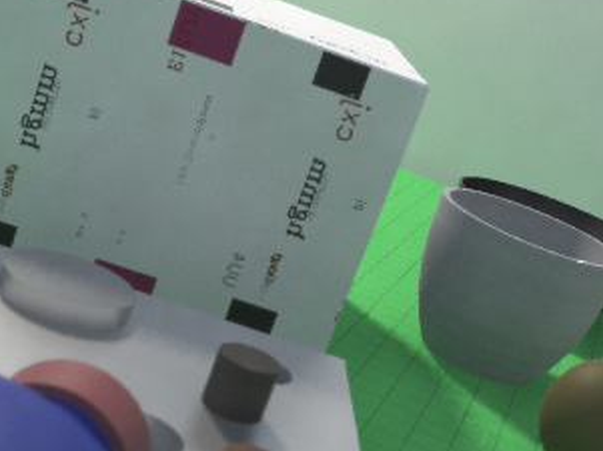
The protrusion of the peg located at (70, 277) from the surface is 6 millimetres.
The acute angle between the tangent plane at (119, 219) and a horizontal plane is 90°.
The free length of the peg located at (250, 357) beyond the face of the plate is 13 millimetres.
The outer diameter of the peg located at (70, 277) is 35 millimetres.
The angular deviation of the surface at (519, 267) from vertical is 2°.
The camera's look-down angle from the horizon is 14°.
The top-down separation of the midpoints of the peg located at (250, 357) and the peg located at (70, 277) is 57 millimetres.
